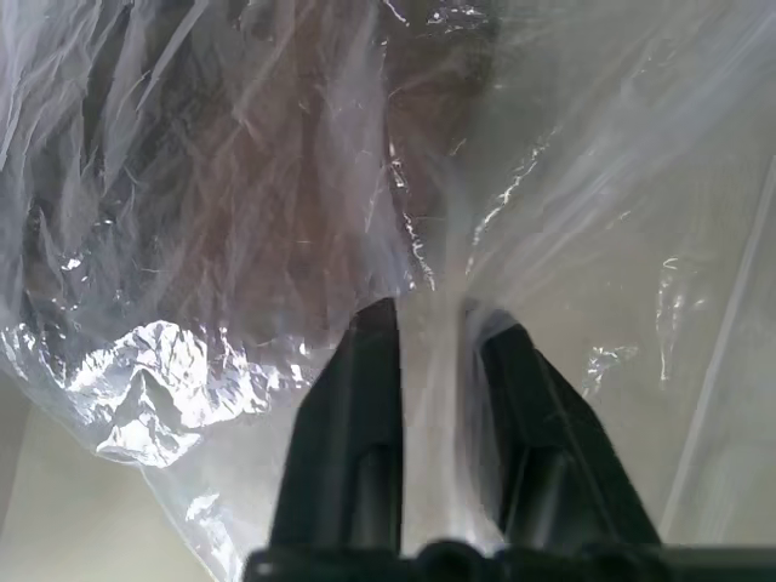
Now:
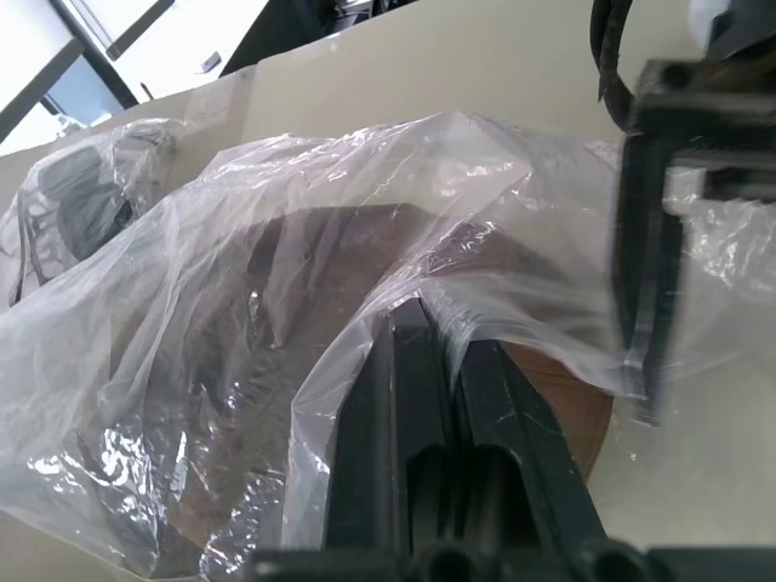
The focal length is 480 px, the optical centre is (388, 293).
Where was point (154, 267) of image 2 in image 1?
out of view
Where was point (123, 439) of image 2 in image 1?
out of view
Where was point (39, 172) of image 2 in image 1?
out of view
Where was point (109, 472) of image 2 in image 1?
out of view
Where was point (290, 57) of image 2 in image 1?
out of view
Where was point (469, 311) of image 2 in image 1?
moved
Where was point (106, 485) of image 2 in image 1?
out of view
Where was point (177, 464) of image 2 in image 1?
out of view
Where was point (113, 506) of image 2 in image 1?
out of view
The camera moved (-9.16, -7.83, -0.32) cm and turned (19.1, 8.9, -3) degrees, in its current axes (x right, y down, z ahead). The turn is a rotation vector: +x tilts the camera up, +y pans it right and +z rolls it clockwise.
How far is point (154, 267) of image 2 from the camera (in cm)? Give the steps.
Same point in image 1: out of view, so can't triangulate
Depth by eye ≈ 16.4 cm
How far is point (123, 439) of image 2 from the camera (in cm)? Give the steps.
Same point in image 1: out of view, so can't triangulate
Depth by eye ≈ 13.5 cm
